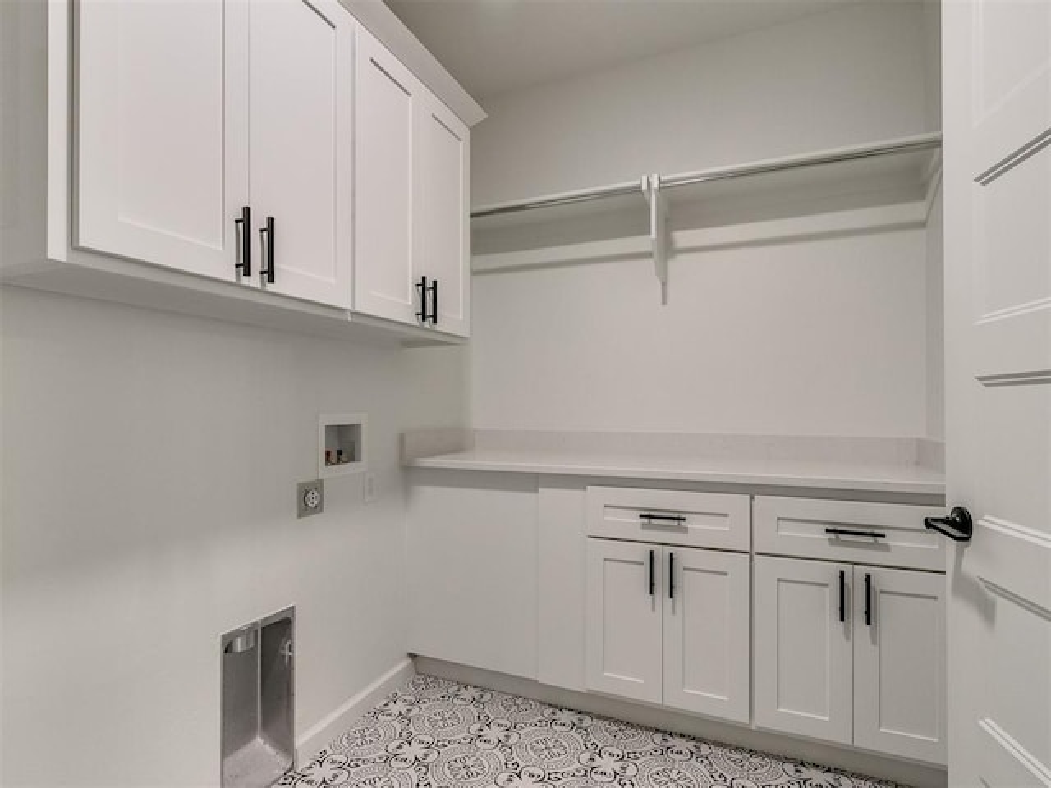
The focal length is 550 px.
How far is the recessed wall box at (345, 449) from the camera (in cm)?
204.1
